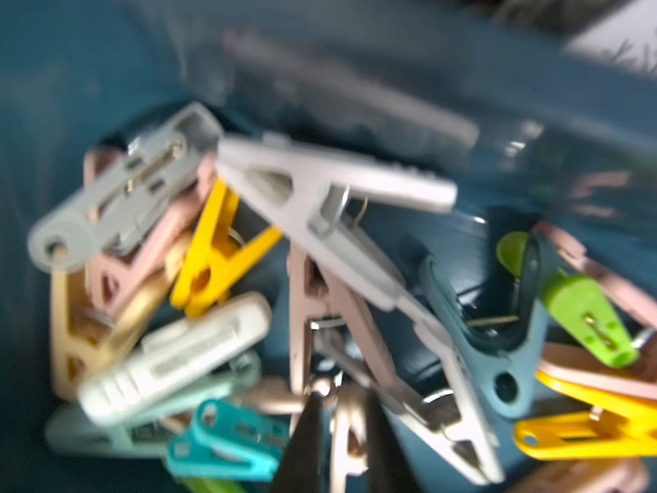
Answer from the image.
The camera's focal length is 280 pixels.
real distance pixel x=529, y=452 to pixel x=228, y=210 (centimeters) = 12.0
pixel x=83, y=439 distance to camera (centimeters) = 9.9
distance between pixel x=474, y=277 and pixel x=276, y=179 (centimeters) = 6.6
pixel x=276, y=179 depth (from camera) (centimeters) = 6.7
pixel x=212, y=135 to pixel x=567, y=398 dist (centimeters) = 13.8
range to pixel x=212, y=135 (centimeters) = 8.0
